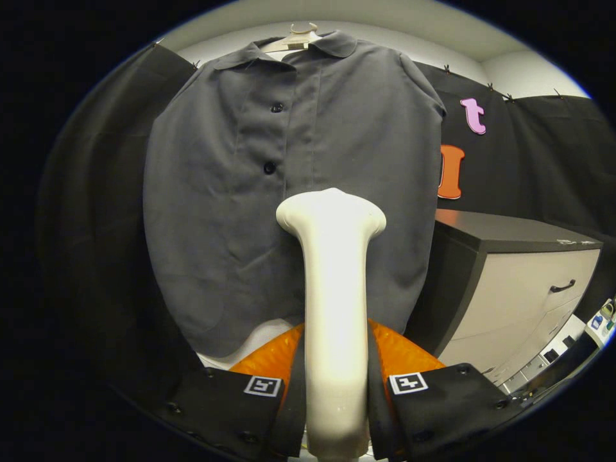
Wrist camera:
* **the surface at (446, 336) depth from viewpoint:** 19 cm.
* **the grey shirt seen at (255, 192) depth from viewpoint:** 24 cm.
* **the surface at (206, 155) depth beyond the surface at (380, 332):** 13 cm.
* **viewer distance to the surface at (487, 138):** 79 cm.
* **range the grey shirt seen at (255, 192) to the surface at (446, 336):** 32 cm.
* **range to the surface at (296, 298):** 24 cm.
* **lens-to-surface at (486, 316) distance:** 18 cm.
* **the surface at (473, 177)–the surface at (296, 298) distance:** 120 cm.
